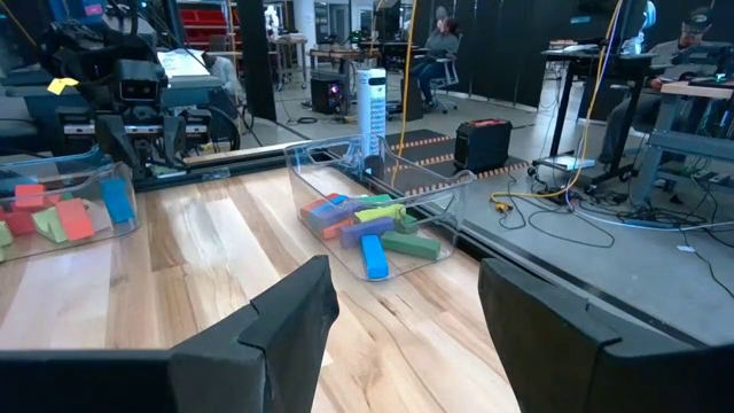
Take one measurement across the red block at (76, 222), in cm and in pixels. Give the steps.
Physical span ≈ 5.5 cm
Edge pixels: (69, 199), (82, 237)
Span in pixels = sqrt((82 - 69)^2 + (237 - 199)^2) = 40 px
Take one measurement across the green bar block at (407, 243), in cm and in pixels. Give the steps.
Physical span ≈ 7.7 cm
Edge pixels: (381, 238), (439, 251)
Span in pixels = sqrt((439 - 381)^2 + (251 - 238)^2) = 59 px
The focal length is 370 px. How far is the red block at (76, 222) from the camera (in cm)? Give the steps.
Distance from the camera = focal length * physical span / span in pixels = 370 * 5.5 / 40 = 50.9 cm
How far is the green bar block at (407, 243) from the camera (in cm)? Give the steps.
Distance from the camera = focal length * physical span / span in pixels = 370 * 7.7 / 59 = 48.3 cm
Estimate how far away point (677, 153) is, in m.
2.634
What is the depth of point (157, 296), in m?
0.402
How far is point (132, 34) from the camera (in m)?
0.504
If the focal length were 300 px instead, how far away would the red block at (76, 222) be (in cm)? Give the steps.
Distance from the camera = focal length * physical span / span in pixels = 300 * 5.5 / 40 = 41.2 cm
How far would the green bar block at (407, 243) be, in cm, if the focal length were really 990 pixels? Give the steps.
Distance from the camera = focal length * physical span / span in pixels = 990 * 7.7 / 59 = 129.2 cm
